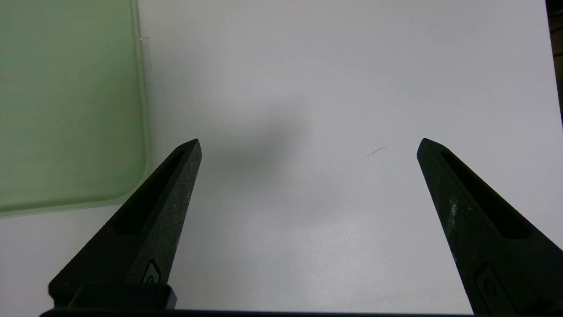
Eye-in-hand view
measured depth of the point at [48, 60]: 237 mm
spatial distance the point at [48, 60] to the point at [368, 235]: 315 mm
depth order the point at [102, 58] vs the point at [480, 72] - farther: the point at [480, 72]
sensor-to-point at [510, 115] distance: 282 mm
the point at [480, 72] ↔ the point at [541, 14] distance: 96 mm
